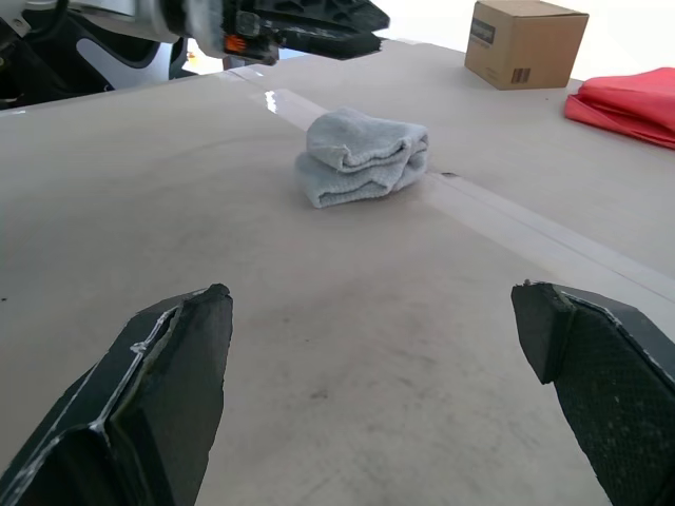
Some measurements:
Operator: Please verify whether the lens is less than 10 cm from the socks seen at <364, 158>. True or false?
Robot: False
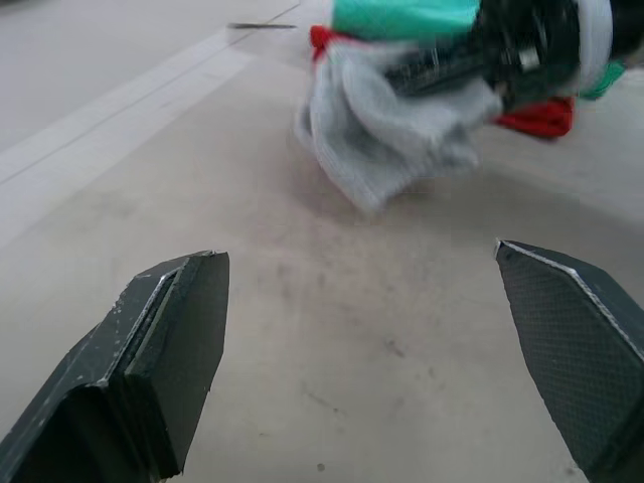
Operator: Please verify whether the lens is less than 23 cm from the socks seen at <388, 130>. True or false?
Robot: True
